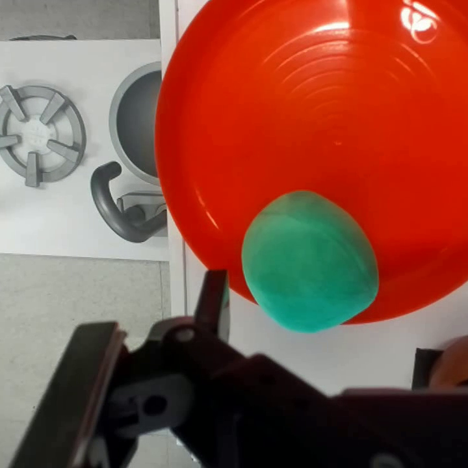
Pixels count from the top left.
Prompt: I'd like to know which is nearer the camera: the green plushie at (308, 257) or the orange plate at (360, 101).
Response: The green plushie

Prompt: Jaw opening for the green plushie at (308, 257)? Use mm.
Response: 56 mm

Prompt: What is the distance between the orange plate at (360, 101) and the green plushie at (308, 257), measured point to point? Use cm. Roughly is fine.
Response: 9 cm

